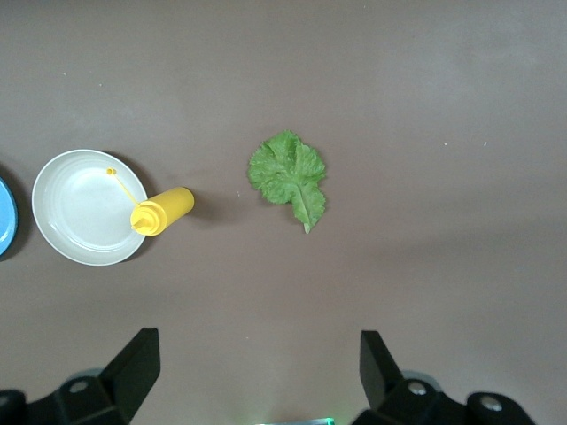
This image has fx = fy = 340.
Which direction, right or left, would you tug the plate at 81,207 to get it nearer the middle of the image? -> Right
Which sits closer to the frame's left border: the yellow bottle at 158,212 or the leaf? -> The yellow bottle
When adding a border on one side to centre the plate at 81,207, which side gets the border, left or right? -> Left
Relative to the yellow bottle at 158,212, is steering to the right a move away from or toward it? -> Away from
